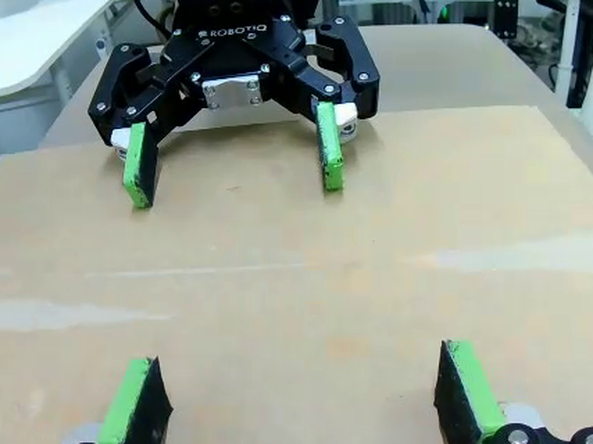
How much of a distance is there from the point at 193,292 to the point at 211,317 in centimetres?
1.6

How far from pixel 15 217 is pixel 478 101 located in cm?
45.5

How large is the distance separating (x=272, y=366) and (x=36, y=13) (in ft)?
4.101

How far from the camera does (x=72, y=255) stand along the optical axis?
0.688ft

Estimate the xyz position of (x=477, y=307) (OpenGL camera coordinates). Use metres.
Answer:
(0.061, -0.029, -0.162)

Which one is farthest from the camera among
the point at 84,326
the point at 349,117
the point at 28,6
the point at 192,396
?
the point at 28,6

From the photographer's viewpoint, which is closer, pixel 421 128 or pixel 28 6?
pixel 421 128

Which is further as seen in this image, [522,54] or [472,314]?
[522,54]

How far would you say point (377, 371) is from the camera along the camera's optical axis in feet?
0.483

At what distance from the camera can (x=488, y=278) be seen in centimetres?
17.2

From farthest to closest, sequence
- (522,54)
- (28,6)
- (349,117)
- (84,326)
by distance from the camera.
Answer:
1. (522,54)
2. (28,6)
3. (349,117)
4. (84,326)

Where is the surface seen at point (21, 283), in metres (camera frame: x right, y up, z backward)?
(-0.120, -0.028, -0.197)

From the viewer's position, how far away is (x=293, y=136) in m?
0.277

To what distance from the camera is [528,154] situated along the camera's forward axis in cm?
23.1

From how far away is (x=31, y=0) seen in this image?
69.86 inches

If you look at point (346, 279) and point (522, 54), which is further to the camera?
point (522, 54)

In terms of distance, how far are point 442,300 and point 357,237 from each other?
0.045m

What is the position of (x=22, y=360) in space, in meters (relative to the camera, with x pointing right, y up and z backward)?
(-0.099, -0.051, -0.161)

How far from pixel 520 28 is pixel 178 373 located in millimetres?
3316

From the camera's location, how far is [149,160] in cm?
24.1

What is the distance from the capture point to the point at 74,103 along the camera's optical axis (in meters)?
0.585

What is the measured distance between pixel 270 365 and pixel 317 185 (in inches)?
4.29

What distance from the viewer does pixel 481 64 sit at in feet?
1.919
